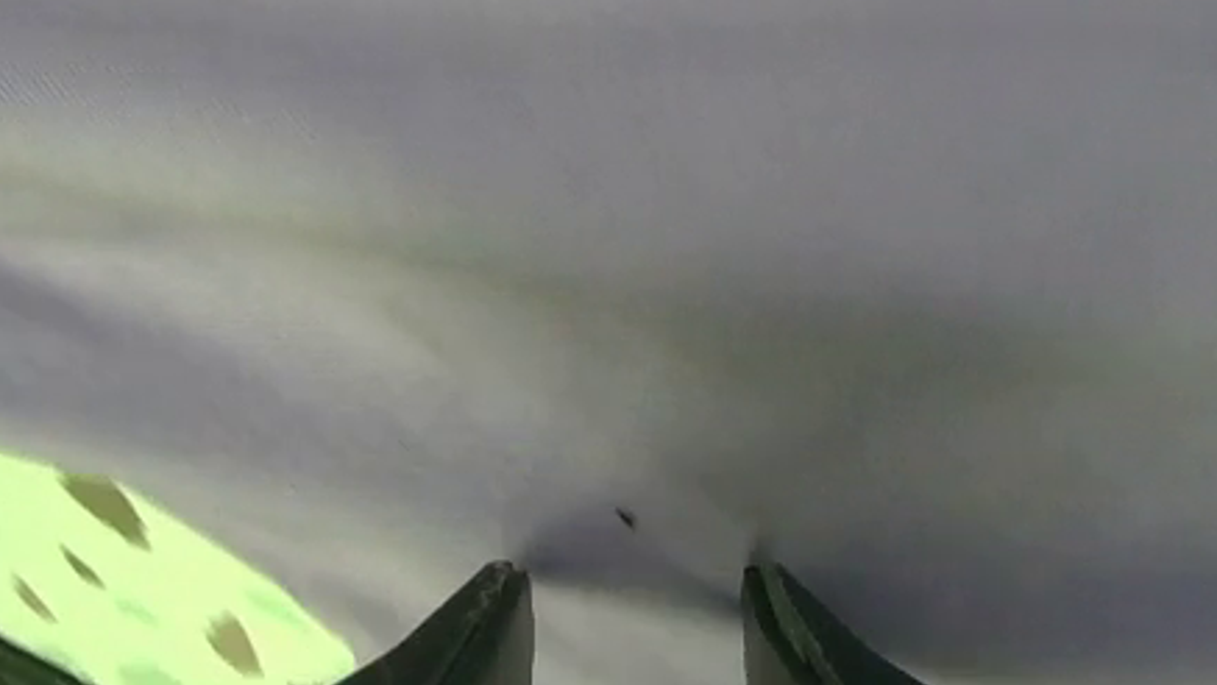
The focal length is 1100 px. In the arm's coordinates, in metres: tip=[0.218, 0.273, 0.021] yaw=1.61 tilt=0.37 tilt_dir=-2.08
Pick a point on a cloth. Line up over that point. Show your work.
Cloth: pixel (845, 123)
Going straight down, the gripper lands at: (647, 546)
Offset right in the image ≈ 0.022 m
Offset up in the image ≈ 0.066 m
Image right, in the arm's axes = (cos(yaw), sin(yaw)) = (cos(1.61), sin(1.61)) = (-0.039, 0.999)
Image up, in the arm's axes = (-sin(yaw), cos(yaw)) = (-0.999, -0.039)
Move = offset right · image right + offset up · image up = 0.022 · (-0.039, 0.999) + 0.066 · (-0.999, -0.039) = (-0.067, 0.019) m
Target = tip + move = (0.218, 0.273) + (-0.067, 0.019) = (0.151, 0.292) m
Length of the move = √((-0.067)² + 0.019²) = 0.070 m
Lined up to begin with (within 0.02 m)? 0.070 ≥ 0.02, so no
